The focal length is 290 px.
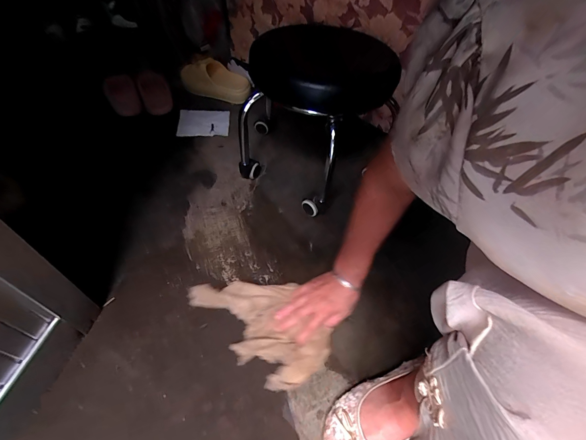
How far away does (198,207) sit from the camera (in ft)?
2.36

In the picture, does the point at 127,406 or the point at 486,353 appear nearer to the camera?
the point at 486,353

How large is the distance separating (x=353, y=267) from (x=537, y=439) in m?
0.35

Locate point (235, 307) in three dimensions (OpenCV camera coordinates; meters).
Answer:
(-0.110, 0.165, 0.554)

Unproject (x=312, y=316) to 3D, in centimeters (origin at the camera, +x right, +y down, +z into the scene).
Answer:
(3.4, 16.8, 50.9)

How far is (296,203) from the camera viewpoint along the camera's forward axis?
75.0cm

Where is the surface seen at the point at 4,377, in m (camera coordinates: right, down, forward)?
(-0.389, 0.212, 0.394)

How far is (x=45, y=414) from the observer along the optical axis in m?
0.44

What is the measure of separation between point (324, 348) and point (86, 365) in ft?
1.30

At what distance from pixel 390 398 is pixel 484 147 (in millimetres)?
410

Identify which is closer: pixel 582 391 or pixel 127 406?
pixel 582 391

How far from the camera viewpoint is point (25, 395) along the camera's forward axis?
17.30 inches

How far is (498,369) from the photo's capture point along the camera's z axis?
159mm

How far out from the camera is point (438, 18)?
162mm

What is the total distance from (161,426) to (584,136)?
56.7 cm

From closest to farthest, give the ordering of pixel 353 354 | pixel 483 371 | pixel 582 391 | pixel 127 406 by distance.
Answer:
pixel 582 391, pixel 483 371, pixel 127 406, pixel 353 354

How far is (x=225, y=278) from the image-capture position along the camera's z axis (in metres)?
0.60

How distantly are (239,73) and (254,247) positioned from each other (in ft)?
2.20

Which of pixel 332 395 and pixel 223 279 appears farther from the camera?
pixel 223 279

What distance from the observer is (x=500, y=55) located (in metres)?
0.14

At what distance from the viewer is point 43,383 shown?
45.5cm

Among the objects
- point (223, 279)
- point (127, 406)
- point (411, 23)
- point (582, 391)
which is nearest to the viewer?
point (582, 391)

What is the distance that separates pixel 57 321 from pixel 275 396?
14.28 inches
